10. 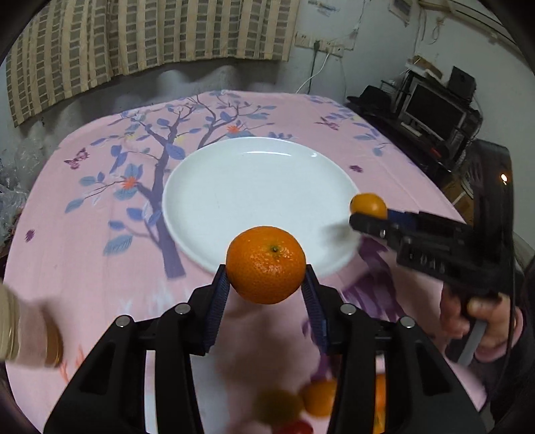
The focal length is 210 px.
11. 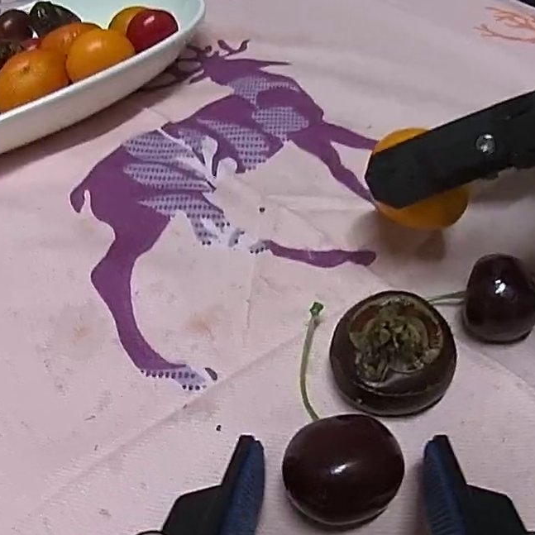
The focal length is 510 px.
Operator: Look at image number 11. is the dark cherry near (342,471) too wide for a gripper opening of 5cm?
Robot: no
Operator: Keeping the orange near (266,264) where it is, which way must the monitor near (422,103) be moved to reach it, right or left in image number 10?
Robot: left
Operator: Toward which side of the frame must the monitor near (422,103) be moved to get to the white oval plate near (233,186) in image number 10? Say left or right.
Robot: left
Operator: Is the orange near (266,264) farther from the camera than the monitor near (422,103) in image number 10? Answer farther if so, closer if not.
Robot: closer
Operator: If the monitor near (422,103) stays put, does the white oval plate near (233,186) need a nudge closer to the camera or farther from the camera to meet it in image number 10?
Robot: farther
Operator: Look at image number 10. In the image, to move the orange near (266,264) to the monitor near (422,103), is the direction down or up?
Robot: up
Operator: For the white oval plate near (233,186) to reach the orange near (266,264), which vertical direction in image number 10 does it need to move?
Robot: down
